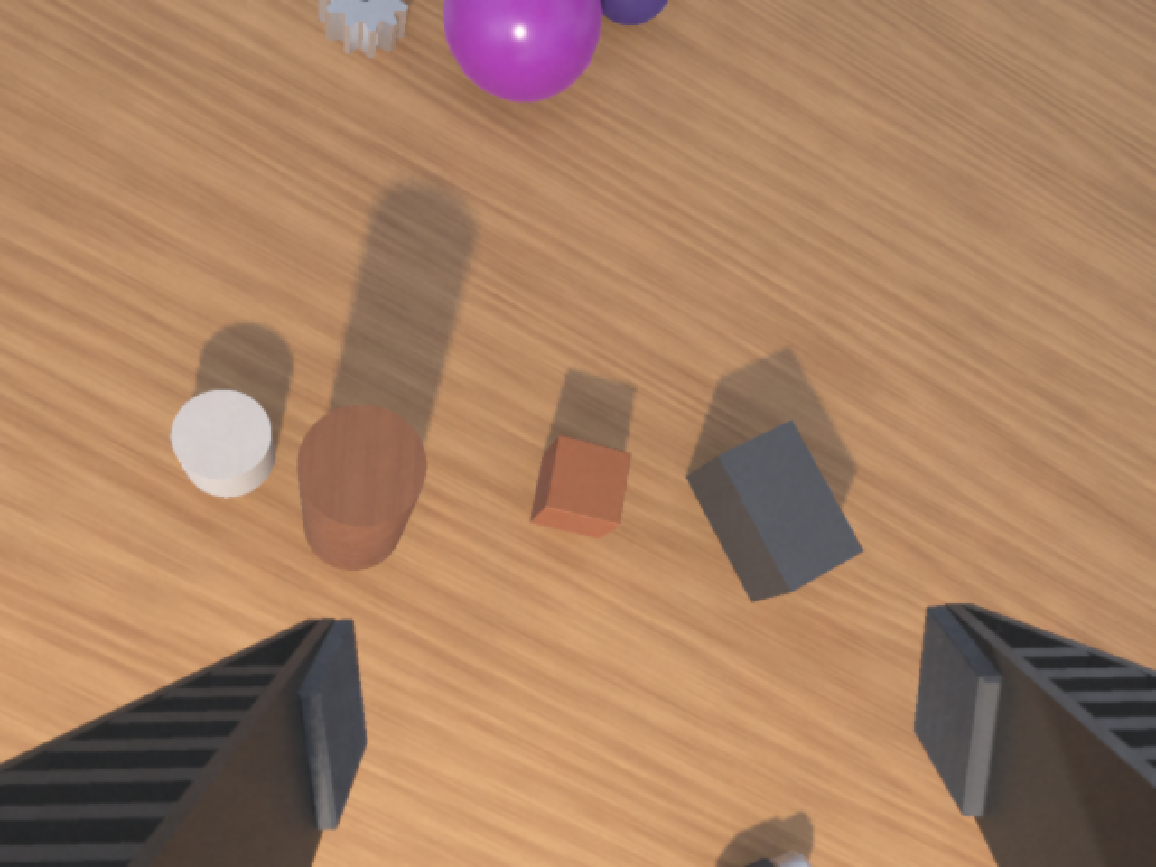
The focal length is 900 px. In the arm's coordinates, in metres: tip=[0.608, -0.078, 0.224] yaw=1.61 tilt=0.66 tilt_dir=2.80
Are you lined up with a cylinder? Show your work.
Cylinder: at (358, 484)
Spot straight below the gripper: (428, 698)
Error right in the image ≈ -0.030 m
Error up in the image ≈ 0.057 m
Image right, in the arm's axes = (cos(yaw), sin(yaw)) = (cos(1.61), sin(1.61)) = (-0.039, 0.999)
Image up, in the arm's axes = (-sin(yaw), cos(yaw)) = (-0.999, -0.039)
Move = error right × image right + error up × image up = -0.030 × (-0.039, 0.999) + 0.057 × (-0.999, -0.039) = (-0.056, -0.032) m
Target = tip + move = (0.608, -0.078) + (-0.056, -0.032) = (0.552, -0.110) m
Distance to move = √((-0.056)² + (-0.032)²) = 0.064 m
Lined up (within 0.02 m)? 0.064 ≥ 0.02, so no
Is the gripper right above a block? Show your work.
Block: at (580, 486)
Spot straight below the gripper: (428, 698)
Error right in the image ≈ 0.051 m
Error up in the image ≈ 0.074 m
Image right, in the arm's axes = (cos(yaw), sin(yaw)) = (cos(1.61), sin(1.61)) = (-0.039, 0.999)
Image up, in the arm's axes = (-sin(yaw), cos(yaw)) = (-0.999, -0.039)
Move = error right × image right + error up × image up = 0.051 × (-0.039, 0.999) + 0.074 × (-0.999, -0.039) = (-0.076, 0.048) m
Target = tip + move = (0.608, -0.078) + (-0.076, 0.048) = (0.532, -0.030) m
Distance to move = √((-0.076)² + 0.048²) = 0.090 m
Lined up (within 0.02 m)? 0.090 ≥ 0.02, so no
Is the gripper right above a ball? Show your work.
Ball: at (522, 44)
Spot straight below the gripper: (428, 698)
Error right in the image ≈ 0.025 m
Error up in the image ≈ 0.246 m
Image right, in the arm's axes = (cos(yaw), sin(yaw)) = (cos(1.61), sin(1.61)) = (-0.039, 0.999)
Image up, in the arm's axes = (-sin(yaw), cos(yaw)) = (-0.999, -0.039)
Move = error right × image right + error up × image up = 0.025 × (-0.039, 0.999) + 0.246 × (-0.999, -0.039) = (-0.247, 0.015) m
Target = tip + move = (0.608, -0.078) + (-0.247, 0.015) = (0.361, -0.063) m
Distance to move = √((-0.247)² + 0.015²) = 0.247 m
Lined up (within 0.02 m)? 0.247 ≥ 0.02, so no
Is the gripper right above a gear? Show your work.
Gear: at (363, 24)
Spot straight below the gripper: (428, 698)
Error right in the image ≈ -0.036 m
Error up in the image ≈ 0.273 m
Image right, in the arm's axes = (cos(yaw), sin(yaw)) = (cos(1.61), sin(1.61)) = (-0.039, 0.999)
Image up, in the arm's axes = (-sin(yaw), cos(yaw)) = (-0.999, -0.039)
Move = error right × image right + error up × image up = -0.036 × (-0.039, 0.999) + 0.273 × (-0.999, -0.039) = (-0.271, -0.047) m
Target = tip + move = (0.608, -0.078) + (-0.271, -0.047) = (0.337, -0.125) m
Distance to move = √((-0.271)² + (-0.047)²) = 0.275 m
Lined up (within 0.02 m)? 0.275 ≥ 0.02, so no
